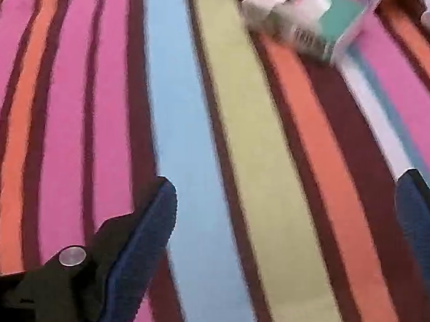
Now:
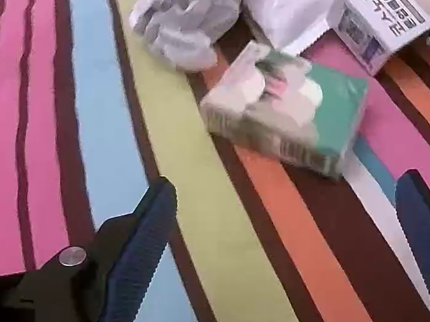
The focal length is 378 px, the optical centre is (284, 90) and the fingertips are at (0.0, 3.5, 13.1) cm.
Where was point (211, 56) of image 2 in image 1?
out of view
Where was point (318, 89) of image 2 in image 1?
[328, 2]
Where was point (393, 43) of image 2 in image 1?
out of view
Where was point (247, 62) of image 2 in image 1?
out of view
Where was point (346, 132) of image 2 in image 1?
[343, 29]
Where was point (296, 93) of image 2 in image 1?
[312, 1]
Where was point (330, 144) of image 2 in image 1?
[330, 35]
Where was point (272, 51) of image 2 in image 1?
out of view
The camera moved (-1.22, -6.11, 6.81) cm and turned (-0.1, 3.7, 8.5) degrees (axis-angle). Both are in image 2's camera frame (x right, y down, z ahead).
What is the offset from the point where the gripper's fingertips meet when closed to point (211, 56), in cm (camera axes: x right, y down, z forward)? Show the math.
Same point in image 1: out of view, so can't triangulate
Depth ~ 20.5 cm
Right of the camera = (x - centre x) * depth / focal length = (211 - 284) * 20.5 / 378 = -4.0 cm
Down from the camera = (y - centre y) * depth / focal length = (56 - 90) * 20.5 / 378 = -1.8 cm
From the fingertips = (right, down, depth) - fingertips = (-4.0, -1.8, 20.5) - (0.0, 3.5, 13.1) = (-4.0, -5.3, 7.4) cm
Between the fingers? no
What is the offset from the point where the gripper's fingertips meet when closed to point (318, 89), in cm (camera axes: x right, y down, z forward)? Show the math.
Same point in image 1: (328, 2)
Lens distortion: small
Without the rotation = (328, 2) rotated by (0.1, -3.7, -8.5) degrees = (290, -2)
Disparity in y = -2 - 89 = -91 px
Pixels from centre = -2 - 90 = -92 px
Depth = (focal length * move down - pixels from centre * move ahead) / disparity = (378 * (-6.11) - (-92) * 6.81) / (-91) = (-2309.58 - (-626.52)) / (-91) = -1683.06 / (-91) = 18.5 cm
Right of the camera = (x - centre x) * depth / focal length = (318 - 284) * 18.5 / 378 = 1.7 cm
Down from the camera = (y - centre y) * depth / focal length = (89 - 90) * 18.5 / 378 = 0.0 cm
From the fingertips = (right, down, depth) - fingertips = (1.7, 0.0, 18.5) - (0.0, 3.5, 13.1) = (1.7, -3.5, 5.4) cm
Between the fingers? no
